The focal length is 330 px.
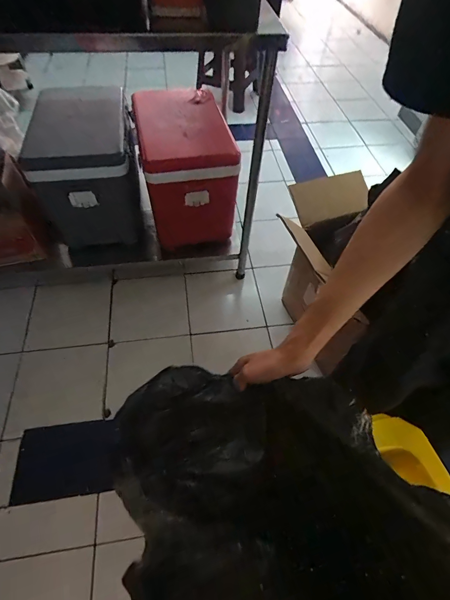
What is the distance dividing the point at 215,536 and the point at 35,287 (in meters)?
1.130

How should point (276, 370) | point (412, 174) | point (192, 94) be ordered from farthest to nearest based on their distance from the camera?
point (192, 94) > point (276, 370) > point (412, 174)

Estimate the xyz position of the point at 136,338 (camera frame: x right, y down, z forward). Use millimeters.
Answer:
(-334, 147, 1230)

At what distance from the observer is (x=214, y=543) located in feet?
1.275

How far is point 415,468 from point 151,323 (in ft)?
3.170

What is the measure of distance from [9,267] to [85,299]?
29.4 cm

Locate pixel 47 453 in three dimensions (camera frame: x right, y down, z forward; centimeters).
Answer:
(-51.7, 44.9, 94.9)

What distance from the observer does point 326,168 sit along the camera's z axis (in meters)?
2.146

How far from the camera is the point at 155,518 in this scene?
380mm

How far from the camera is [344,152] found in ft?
6.746

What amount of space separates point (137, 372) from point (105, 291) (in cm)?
36.2

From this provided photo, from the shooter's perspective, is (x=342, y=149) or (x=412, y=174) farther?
(x=342, y=149)

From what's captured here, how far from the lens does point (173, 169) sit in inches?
39.91

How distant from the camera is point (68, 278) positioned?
1.256 m

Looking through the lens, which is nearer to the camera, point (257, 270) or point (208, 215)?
point (208, 215)

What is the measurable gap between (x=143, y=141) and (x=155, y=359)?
881mm

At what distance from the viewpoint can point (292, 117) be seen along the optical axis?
2486 millimetres

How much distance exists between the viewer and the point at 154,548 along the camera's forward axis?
376mm

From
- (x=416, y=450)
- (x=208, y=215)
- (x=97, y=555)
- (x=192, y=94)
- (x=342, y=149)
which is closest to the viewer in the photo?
(x=416, y=450)

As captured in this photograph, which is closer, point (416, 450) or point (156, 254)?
point (416, 450)

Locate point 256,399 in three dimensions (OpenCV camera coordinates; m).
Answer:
(0.046, 0.147, 0.480)

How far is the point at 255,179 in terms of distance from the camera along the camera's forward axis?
1.026m

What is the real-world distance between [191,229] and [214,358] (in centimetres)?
51.2
